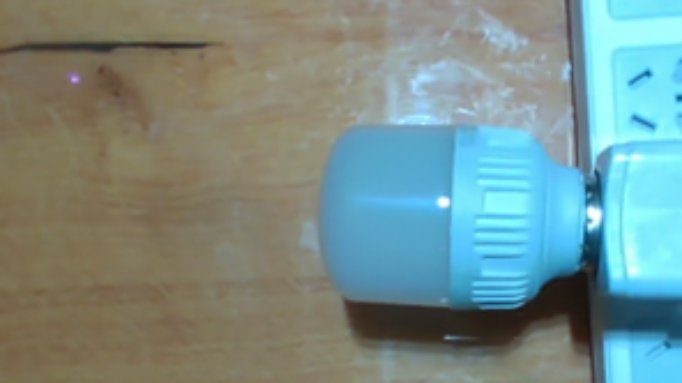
Q: If you tore the picture into two strips with a vertical tear separating the bulb from the socket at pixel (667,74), which strip would the bulb be on, the right or left strip? Return JSON.
A: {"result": "left"}
Q: To approach the bulb from the side away from the socket, do I come in from the right or left, in the camera view? Return JSON.
A: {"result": "left"}
